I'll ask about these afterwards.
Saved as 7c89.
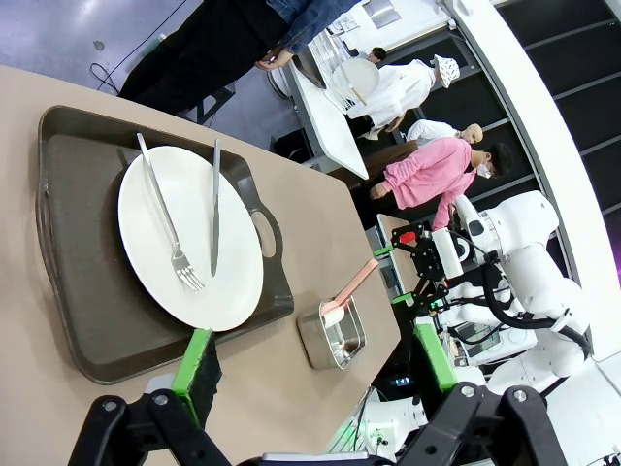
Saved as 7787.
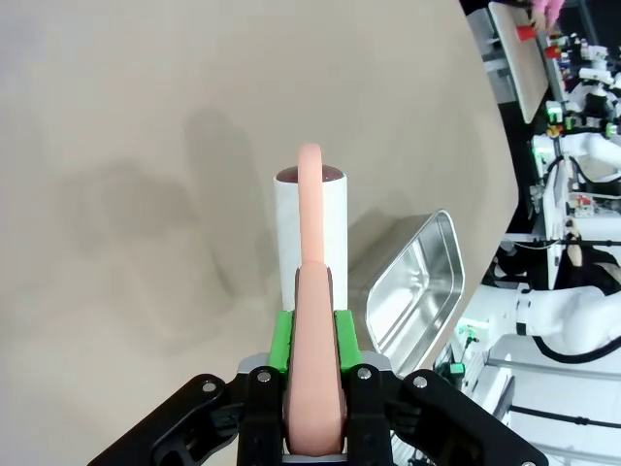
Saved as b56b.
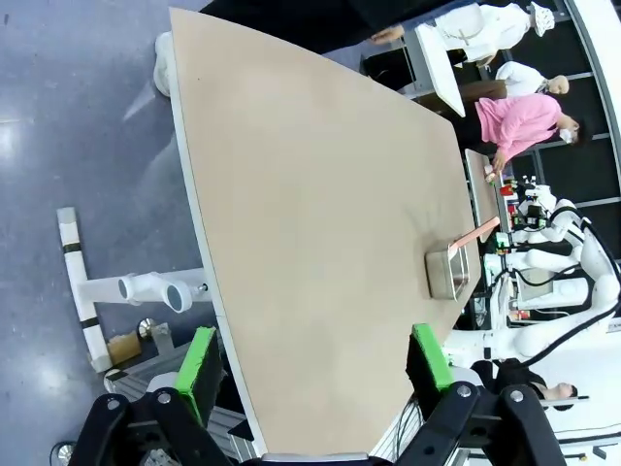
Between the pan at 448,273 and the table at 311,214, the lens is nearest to the table.
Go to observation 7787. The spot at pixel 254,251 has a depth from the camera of 1 foot.
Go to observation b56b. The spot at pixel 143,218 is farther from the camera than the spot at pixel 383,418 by 2 feet.
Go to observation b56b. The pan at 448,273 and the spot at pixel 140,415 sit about 2 feet from each other.
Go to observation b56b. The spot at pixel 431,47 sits 4 feet from the camera.
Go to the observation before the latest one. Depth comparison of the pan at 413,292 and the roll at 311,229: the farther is the pan.
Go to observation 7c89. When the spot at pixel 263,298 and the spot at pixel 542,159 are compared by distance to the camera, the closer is the spot at pixel 263,298.
